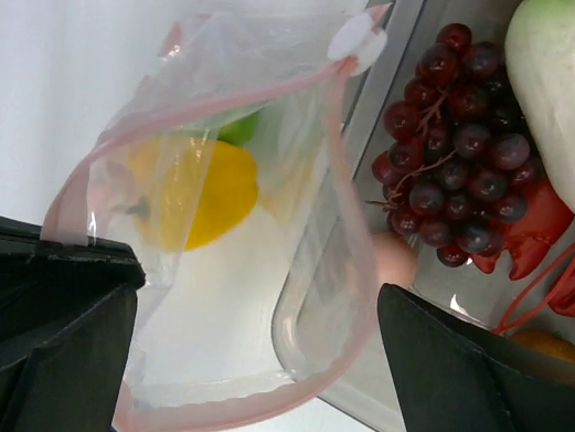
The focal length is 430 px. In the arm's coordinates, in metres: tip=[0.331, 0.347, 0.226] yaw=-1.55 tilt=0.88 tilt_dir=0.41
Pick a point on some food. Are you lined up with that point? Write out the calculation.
Food: pixel (453, 165)
Going straight down, the gripper lands at: (369, 243)
Offset right in the image ≈ 0.060 m
Offset up in the image ≈ 0.053 m
Image right, in the arm's axes = (cos(yaw), sin(yaw)) = (cos(-1.55), sin(-1.55)) = (0.021, -1.000)
Image up, in the arm's axes = (-sin(yaw), cos(yaw)) = (1.000, 0.021)
Move = offset right * image right + offset up * image up = 0.060 * (0.021, -1.000) + 0.053 * (1.000, 0.021) = (0.054, -0.059) m
Target = tip + move = (0.331, 0.347) + (0.054, -0.059) = (0.385, 0.288) m
Distance to move = sqrt(0.054^2 + (-0.059)^2) = 0.080 m
Lined up (within 0.02 m)? 0.080 >= 0.02, so no
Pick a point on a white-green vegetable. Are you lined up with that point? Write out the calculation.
White-green vegetable: pixel (558, 29)
Going straight down, the gripper lands at: (369, 243)
Offset right in the image ≈ 0.106 m
Offset up in the image ≈ 0.115 m
Image right, in the arm's axes = (cos(yaw), sin(yaw)) = (cos(-1.55), sin(-1.55)) = (0.021, -1.000)
Image up, in the arm's axes = (-sin(yaw), cos(yaw)) = (1.000, 0.021)
Move = offset right * image right + offset up * image up = 0.106 * (0.021, -1.000) + 0.115 * (1.000, 0.021) = (0.117, -0.104) m
Target = tip + move = (0.331, 0.347) + (0.117, -0.104) = (0.448, 0.243) m
Distance to move = sqrt(0.117^2 + (-0.104)^2) = 0.157 m
Lined up (within 0.02 m)? 0.157 >= 0.02, so no
